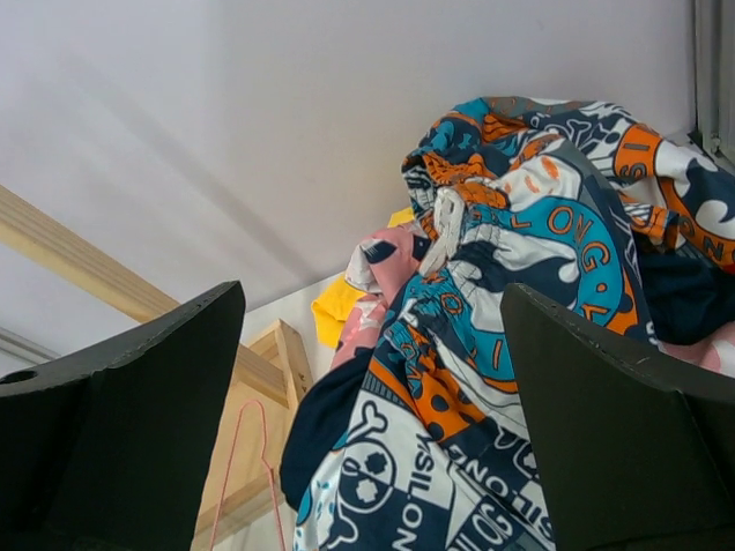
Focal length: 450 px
Distance of the surface at 247,424 from the lens? Answer in millimeters.
688 millimeters
So is the surface at 225,56 further from the camera than 700 millimeters, would you say? Reply YES or NO.
NO
Find the depth of the surface at 620,479. Answer in millimeters.
81 millimeters
Range to the surface at 120,37? Answer in millimeters.
493 millimeters
From where this photo was taken, how far away is the surface at 161,158? Answer in millimeters.
594 millimeters
The surface at 297,121 is less than 300 millimeters from camera, true? Reply YES or NO.
NO
What's the distance to the surface at 166,46 from the camera position? Answer in millimeters.
502 millimeters
